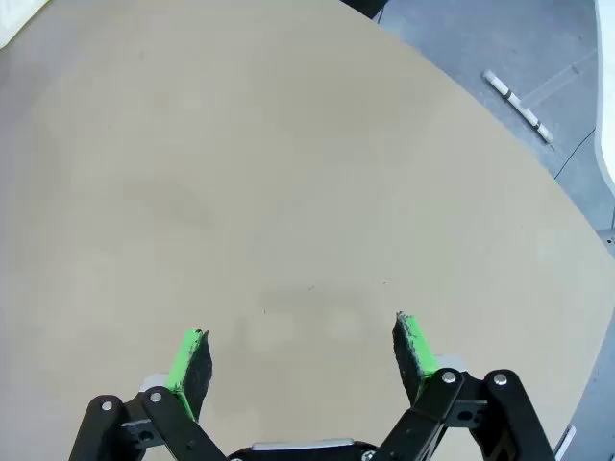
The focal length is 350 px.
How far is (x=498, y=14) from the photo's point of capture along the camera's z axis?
1.43 meters

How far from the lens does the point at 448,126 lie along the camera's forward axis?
0.31 meters

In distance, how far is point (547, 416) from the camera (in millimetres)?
294

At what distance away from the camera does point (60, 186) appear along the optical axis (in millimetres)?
243

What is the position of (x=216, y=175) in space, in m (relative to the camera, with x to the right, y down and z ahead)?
(-0.072, -0.051, 0.268)

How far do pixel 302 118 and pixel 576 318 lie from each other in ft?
1.26

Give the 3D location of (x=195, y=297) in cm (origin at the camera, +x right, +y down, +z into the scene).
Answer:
(-8.5, 4.5, 25.3)

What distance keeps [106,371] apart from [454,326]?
0.987 ft

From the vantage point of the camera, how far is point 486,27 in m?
1.39

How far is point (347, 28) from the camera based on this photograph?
1.017 ft

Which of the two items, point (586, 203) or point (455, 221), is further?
point (586, 203)

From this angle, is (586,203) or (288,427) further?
(586,203)

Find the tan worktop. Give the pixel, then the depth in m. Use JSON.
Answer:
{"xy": [289, 173], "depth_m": 0.278}

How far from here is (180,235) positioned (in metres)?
0.26

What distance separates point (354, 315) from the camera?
27.2 cm

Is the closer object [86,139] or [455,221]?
[86,139]

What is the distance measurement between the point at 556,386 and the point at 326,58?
0.44 metres

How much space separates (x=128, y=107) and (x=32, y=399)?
277mm
